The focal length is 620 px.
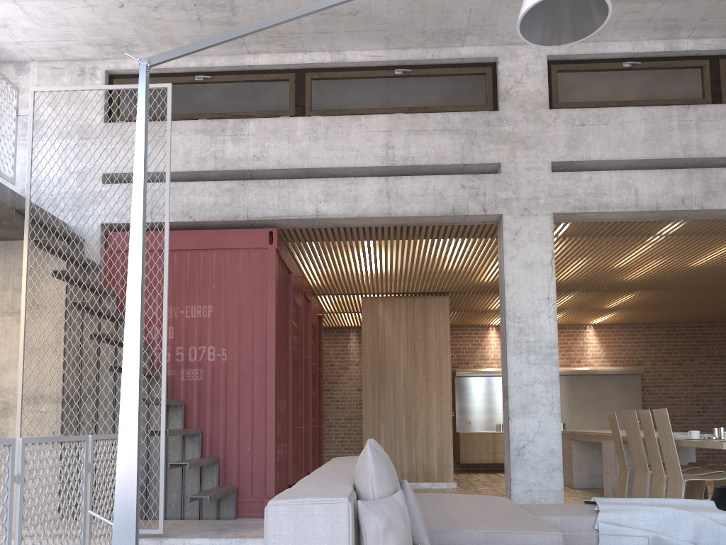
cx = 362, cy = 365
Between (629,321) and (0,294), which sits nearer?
(0,294)

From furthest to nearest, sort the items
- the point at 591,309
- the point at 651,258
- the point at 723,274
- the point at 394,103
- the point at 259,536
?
1. the point at 591,309
2. the point at 723,274
3. the point at 651,258
4. the point at 394,103
5. the point at 259,536

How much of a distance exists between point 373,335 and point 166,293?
5203 mm

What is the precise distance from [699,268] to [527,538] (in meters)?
7.17

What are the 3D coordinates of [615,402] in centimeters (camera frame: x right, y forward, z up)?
(554, 1367, -80)

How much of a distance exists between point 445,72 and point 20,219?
4.66m

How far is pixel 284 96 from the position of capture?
6.88m

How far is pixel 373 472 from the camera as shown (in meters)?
2.65

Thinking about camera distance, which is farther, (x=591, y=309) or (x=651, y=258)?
(x=591, y=309)

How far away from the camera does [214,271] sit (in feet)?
22.2

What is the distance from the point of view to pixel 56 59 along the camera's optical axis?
6901 mm

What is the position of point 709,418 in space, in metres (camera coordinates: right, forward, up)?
(7.78, 13.97, -1.17)

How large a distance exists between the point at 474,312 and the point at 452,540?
9320 millimetres

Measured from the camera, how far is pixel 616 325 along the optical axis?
46.7ft

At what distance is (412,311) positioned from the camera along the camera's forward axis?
34.3ft

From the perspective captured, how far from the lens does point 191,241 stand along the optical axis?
22.2ft

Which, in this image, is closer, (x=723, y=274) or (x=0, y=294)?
(x=0, y=294)

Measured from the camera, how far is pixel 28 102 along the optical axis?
6.89 metres

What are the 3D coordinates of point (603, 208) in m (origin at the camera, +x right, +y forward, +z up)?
(2.52, 6.51, 1.65)

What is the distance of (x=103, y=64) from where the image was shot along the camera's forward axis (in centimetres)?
690

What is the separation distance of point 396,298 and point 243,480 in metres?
4.94

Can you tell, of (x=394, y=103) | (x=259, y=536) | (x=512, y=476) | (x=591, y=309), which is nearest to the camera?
(x=259, y=536)

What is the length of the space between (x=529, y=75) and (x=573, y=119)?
2.20ft
